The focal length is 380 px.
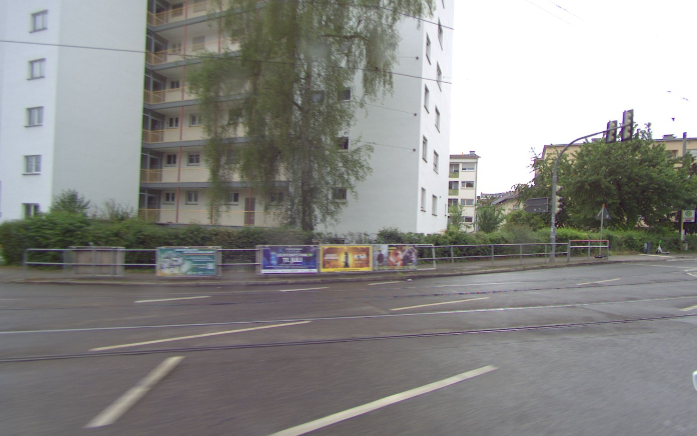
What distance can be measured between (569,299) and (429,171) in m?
16.4

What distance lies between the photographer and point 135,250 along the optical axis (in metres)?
14.1

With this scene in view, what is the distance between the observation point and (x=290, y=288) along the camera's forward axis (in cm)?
1232

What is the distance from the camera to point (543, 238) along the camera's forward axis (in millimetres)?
21862

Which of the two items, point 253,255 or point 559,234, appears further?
point 559,234

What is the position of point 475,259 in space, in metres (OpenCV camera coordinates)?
(5.64, 1.78, 16.78)

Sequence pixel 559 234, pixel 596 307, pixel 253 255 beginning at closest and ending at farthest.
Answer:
pixel 596 307, pixel 253 255, pixel 559 234

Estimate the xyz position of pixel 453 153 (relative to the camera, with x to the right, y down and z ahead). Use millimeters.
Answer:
(17117, -10076, 61530)

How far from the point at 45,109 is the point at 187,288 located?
17.9 metres

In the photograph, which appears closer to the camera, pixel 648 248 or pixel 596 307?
pixel 596 307

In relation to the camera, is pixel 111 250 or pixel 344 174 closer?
pixel 111 250

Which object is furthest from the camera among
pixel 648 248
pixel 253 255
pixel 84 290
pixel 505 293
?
pixel 648 248

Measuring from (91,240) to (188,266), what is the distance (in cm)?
568

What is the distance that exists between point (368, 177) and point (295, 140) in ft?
22.9

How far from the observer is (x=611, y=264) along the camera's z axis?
1655 centimetres

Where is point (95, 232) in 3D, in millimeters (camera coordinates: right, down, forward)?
(-9881, 568, 14640)

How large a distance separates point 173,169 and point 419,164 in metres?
18.8

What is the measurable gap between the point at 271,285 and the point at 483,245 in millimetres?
12490

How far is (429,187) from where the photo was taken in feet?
77.6

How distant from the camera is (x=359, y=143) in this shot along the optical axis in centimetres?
2117

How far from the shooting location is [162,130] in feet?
94.5

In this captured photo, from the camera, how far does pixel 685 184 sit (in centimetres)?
3096

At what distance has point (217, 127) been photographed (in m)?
15.0
